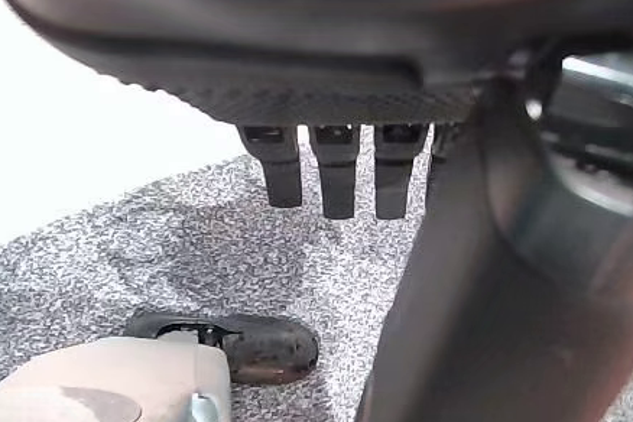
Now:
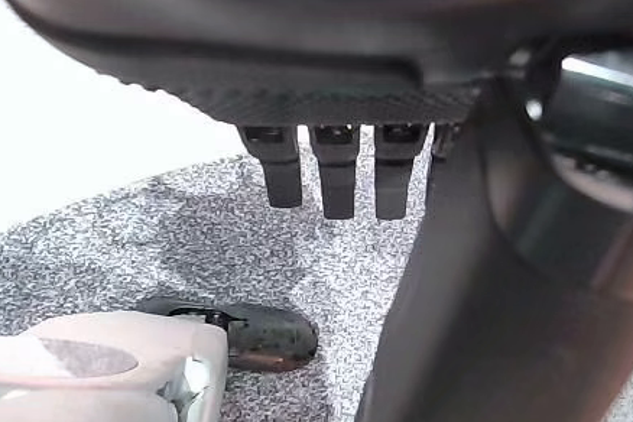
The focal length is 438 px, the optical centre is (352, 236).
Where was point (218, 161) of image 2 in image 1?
[206, 167]
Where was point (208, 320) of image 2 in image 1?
[201, 336]
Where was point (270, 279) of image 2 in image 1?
[266, 288]
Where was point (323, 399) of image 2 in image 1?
[327, 410]
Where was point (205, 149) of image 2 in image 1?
[191, 157]
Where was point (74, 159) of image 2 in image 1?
[54, 175]
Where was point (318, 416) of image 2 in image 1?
out of view
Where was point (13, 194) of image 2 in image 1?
out of view
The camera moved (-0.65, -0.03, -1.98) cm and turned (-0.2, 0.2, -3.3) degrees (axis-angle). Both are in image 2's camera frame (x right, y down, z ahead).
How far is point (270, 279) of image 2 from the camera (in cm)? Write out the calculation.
Same point in image 1: (266, 288)
Lens distortion: small
Corrected for the turn = (266, 288) rotated by (0.2, -0.2, 3.3) degrees = (262, 281)
Parallax in x = 262 - 270 = -8 px, too small to triangulate
Estimated depth ~ 49.7 cm
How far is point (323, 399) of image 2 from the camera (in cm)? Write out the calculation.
Same point in image 1: (327, 410)
Lens distortion: small
Corrected for the turn = (327, 410) rotated by (0.2, -0.2, 3.3) degrees = (316, 407)
Parallax in y = 407 - 399 = 8 px, too small to triangulate
Estimated depth ~ 49.7 cm
